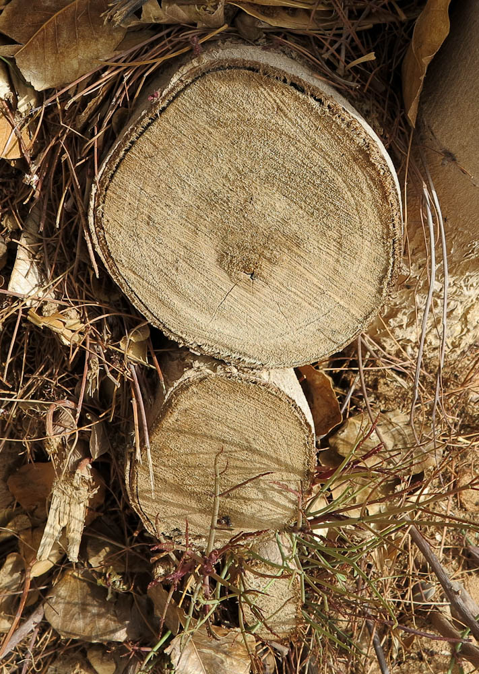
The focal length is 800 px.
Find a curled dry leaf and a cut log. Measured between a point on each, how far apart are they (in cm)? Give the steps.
Curled dry leaf: pixel (374, 457), depth ≈ 50.2 cm
Cut log: pixel (248, 211), depth ≈ 40.3 cm
Offset in the image plane ≈ 16.0 cm
Depth offset = 50.2 - 40.3 = 9.9 cm
Straight-line distance = sqrt(offset in the image plane^2 + depth offset^2) = sqrt(16.0^2 + 9.9^2) = 18.8 cm
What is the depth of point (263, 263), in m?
0.41
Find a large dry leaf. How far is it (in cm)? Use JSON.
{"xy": [91, 610], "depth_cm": 51.1}
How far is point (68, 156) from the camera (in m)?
0.42
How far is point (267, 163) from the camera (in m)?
0.39
